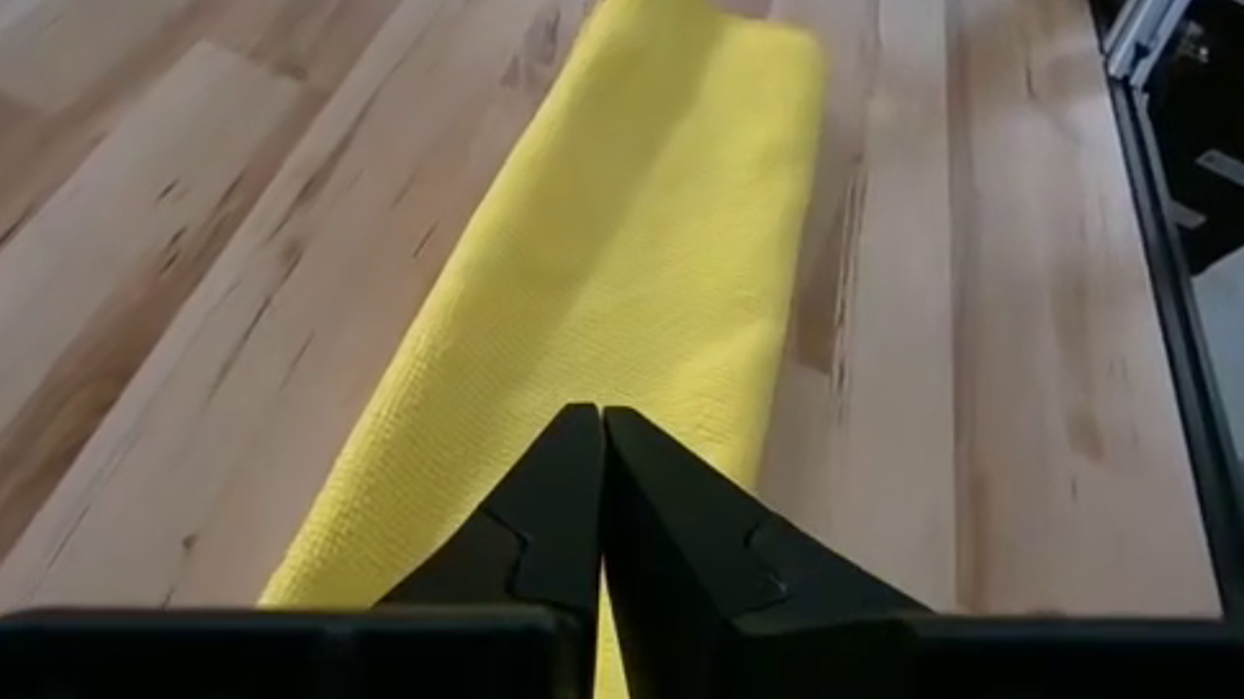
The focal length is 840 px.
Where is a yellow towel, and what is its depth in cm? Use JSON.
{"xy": [610, 299], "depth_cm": 25.2}
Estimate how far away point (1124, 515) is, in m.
0.268
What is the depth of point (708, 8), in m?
0.330
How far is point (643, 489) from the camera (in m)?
0.079
